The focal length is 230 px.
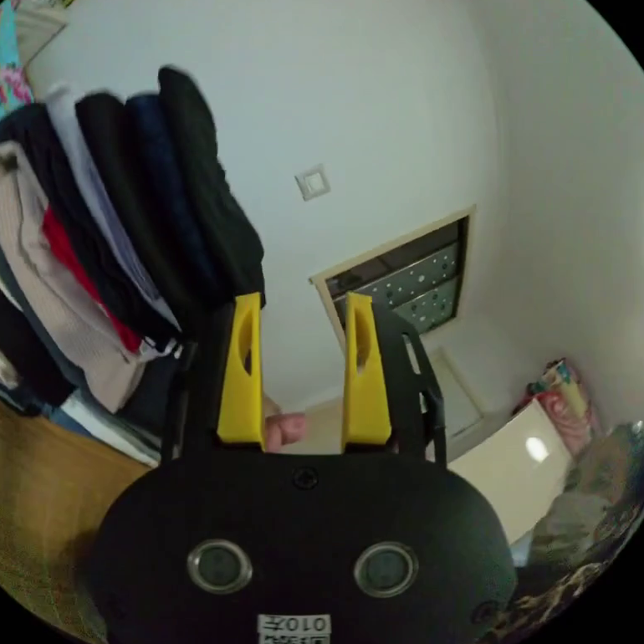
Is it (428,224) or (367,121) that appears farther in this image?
(428,224)

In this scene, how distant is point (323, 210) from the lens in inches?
55.70

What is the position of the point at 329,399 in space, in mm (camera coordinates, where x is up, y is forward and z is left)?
(-1055, 3137, -121)

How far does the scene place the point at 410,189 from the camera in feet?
4.830

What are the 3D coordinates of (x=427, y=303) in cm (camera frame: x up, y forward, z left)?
(20.1, 262.1, -124.7)

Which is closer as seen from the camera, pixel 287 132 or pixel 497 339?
pixel 287 132

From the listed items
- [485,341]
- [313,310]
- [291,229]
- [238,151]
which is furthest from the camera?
[485,341]

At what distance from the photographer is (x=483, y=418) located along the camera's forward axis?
7.719ft

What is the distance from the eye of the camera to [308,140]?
42.21 inches

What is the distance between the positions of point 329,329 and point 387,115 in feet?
5.848

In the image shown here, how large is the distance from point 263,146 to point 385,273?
58.66 inches

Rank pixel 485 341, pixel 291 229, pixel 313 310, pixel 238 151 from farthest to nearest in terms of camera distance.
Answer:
pixel 485 341
pixel 313 310
pixel 291 229
pixel 238 151

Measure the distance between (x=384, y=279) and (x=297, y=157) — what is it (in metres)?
1.360

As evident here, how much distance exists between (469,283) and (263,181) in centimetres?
248.4

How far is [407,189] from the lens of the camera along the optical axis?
1469 mm

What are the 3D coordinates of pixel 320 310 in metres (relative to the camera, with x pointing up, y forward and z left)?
(0.097, 2.023, 0.010)

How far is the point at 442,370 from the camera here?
282.7cm

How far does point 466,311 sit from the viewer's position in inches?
112.72

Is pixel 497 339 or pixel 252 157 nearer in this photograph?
pixel 252 157

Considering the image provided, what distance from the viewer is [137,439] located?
25.3 centimetres

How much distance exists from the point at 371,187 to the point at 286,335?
1.408 m

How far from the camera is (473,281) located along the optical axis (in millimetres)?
2465

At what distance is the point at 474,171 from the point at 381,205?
962 mm
